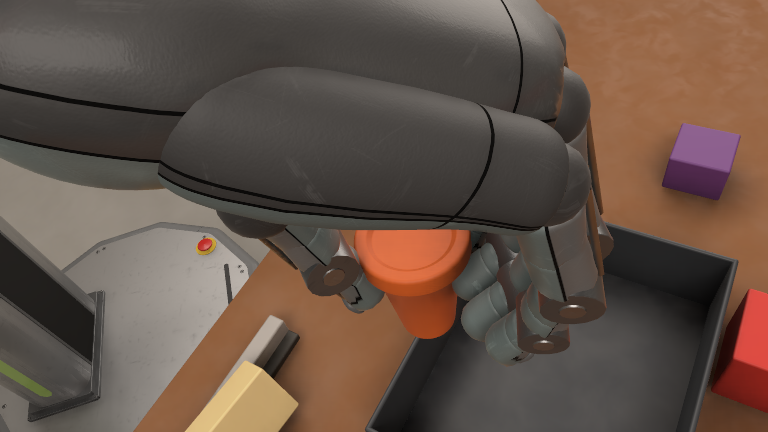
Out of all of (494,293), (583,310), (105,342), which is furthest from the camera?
(105,342)

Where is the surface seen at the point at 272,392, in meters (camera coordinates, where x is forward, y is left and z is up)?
(0.458, 0.087, -0.138)

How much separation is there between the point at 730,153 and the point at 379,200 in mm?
523

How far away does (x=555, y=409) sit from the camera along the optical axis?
0.447 metres

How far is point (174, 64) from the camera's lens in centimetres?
8.7

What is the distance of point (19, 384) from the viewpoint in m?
1.035

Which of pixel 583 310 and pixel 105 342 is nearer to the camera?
pixel 583 310

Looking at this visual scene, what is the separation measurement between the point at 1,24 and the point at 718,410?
1.603 ft

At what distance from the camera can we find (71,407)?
1114mm

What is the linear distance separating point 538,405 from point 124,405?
915 mm

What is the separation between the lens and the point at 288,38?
0.097 metres

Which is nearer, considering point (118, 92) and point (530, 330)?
point (118, 92)

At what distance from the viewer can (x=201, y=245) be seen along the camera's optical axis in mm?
1302

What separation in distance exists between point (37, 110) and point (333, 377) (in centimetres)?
44.2

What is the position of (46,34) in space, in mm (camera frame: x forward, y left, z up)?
(82, 47, 25)

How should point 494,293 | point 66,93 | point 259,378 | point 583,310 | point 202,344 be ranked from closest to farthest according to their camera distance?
1. point 66,93
2. point 583,310
3. point 494,293
4. point 259,378
5. point 202,344

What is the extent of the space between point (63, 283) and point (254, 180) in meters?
1.219

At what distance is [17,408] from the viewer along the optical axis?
1139mm

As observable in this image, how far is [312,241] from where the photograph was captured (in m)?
0.193

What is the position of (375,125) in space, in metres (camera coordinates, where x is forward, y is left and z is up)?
(0.098, 0.001, 0.015)

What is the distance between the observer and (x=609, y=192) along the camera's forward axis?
0.567 m

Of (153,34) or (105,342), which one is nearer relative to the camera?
(153,34)

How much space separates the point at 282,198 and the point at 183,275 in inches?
49.35
